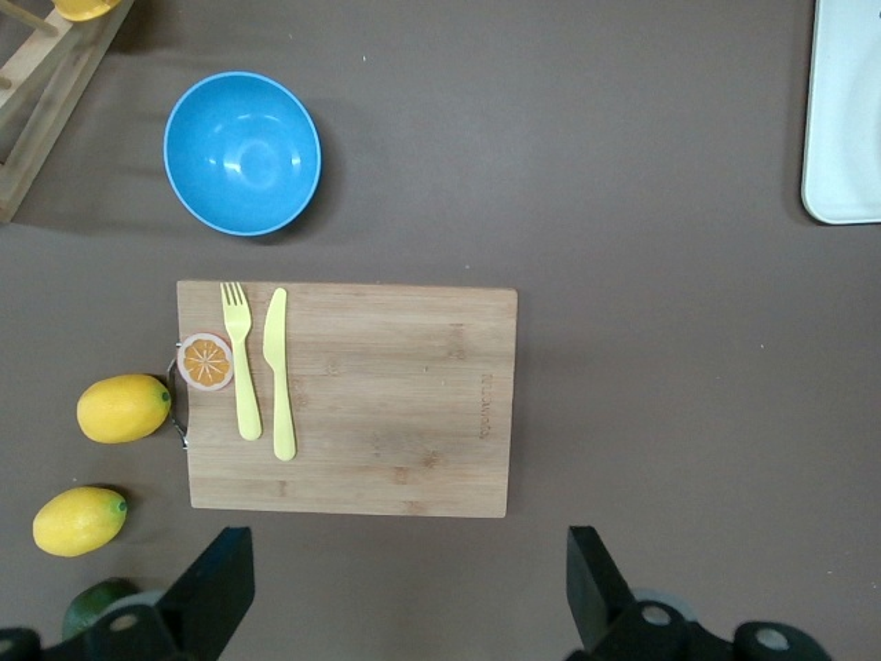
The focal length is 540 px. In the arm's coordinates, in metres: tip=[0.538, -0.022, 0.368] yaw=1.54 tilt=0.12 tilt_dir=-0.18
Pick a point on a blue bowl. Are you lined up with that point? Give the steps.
Blue bowl: at (242, 150)
Spot straight below the gripper: (441, 321)
Offset right in the image ≈ -0.182 m
Offset up in the image ≈ 0.164 m
Image right, in the arm's axes = (cos(yaw), sin(yaw)) = (cos(1.54), sin(1.54)) = (0.031, 1.000)
Image up, in the arm's axes = (-sin(yaw), cos(yaw)) = (-1.000, 0.031)
Move = offset right × image right + offset up × image up = -0.182 × (0.031, 1.000) + 0.164 × (-1.000, 0.031) = (-0.170, -0.177) m
Goal = tip + move = (0.538, -0.022) + (-0.170, -0.177) = (0.368, -0.199) m
Distance to move = √((-0.170)² + (-0.177)²) = 0.245 m
Lined up (within 0.02 m)? 0.245 ≥ 0.02, so no
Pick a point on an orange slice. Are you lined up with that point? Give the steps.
Orange slice: at (207, 360)
Spot straight below the gripper: (441, 321)
Offset right in the image ≈ -0.233 m
Offset up in the image ≈ -0.034 m
Image right, in the arm's axes = (cos(yaw), sin(yaw)) = (cos(1.54), sin(1.54)) = (0.031, 1.000)
Image up, in the arm's axes = (-sin(yaw), cos(yaw)) = (-1.000, 0.031)
Move = offset right × image right + offset up × image up = -0.233 × (0.031, 1.000) + (-0.034) × (-1.000, 0.031) = (0.027, -0.234) m
Goal = tip + move = (0.538, -0.022) + (0.027, -0.234) = (0.565, -0.256) m
Distance to move = √(0.027² + (-0.234)²) = 0.236 m
Lined up (within 0.02 m)? 0.236 ≥ 0.02, so no
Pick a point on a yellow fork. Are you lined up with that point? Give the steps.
Yellow fork: at (242, 360)
Spot straight below the gripper: (441, 321)
Offset right in the image ≈ -0.196 m
Offset up in the image ≈ -0.034 m
Image right, in the arm's axes = (cos(yaw), sin(yaw)) = (cos(1.54), sin(1.54)) = (0.031, 1.000)
Image up, in the arm's axes = (-sin(yaw), cos(yaw)) = (-1.000, 0.031)
Move = offset right × image right + offset up × image up = -0.196 × (0.031, 1.000) + (-0.034) × (-1.000, 0.031) = (0.028, -0.197) m
Goal = tip + move = (0.538, -0.022) + (0.028, -0.197) = (0.566, -0.219) m
Distance to move = √(0.028² + (-0.197)²) = 0.199 m
Lined up (within 0.02 m)? 0.199 ≥ 0.02, so no
